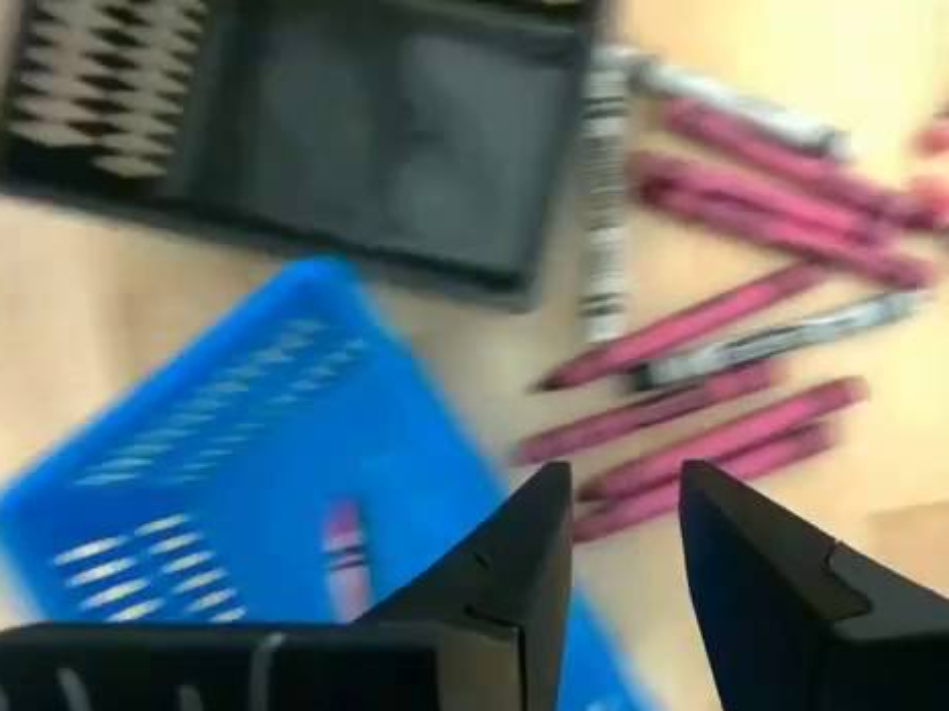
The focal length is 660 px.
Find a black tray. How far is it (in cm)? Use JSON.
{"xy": [351, 129], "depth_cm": 21.4}
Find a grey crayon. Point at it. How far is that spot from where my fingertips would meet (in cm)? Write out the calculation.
Where the fingertips would meet: at (637, 484), depth ≈ 10.9 cm
Grey crayon: at (870, 314), depth ≈ 19.4 cm
Ahead = object depth - fingertip depth = 19.4 - 10.9 = 8.5 cm
Right of the fingertips ≈ 7.7 cm
Down from the fingertips ≈ -3.6 cm
Total distance = √(ahead² + right² + down²) = √(8.5² + 7.7² + (-3.6)²) = 12.0 cm
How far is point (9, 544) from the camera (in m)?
0.160
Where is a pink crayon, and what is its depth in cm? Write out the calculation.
Pixel: (693, 121)
Edges: (666, 108), (930, 226)
Size in pixels = √((930 - 666)² + (226 - 108)²) = 289 px
Actual size ≈ 8.7 cm
Distance from the camera = focal length · actual size / size in pixels = 660 · 8.7 / 289 = 19.9 cm
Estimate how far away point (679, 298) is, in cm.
20.3
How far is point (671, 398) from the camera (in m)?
0.197
